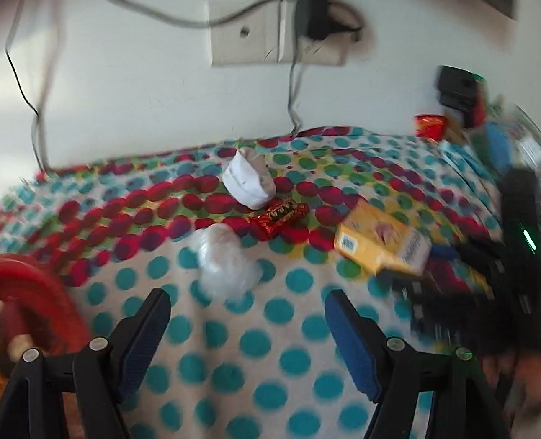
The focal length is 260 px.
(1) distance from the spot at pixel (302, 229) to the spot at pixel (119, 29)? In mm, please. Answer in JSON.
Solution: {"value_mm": 309}
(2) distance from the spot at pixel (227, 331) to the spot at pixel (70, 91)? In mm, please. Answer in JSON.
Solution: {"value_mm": 337}
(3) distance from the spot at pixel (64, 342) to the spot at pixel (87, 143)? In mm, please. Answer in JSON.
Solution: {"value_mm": 270}
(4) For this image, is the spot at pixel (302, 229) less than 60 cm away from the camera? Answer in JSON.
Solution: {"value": true}
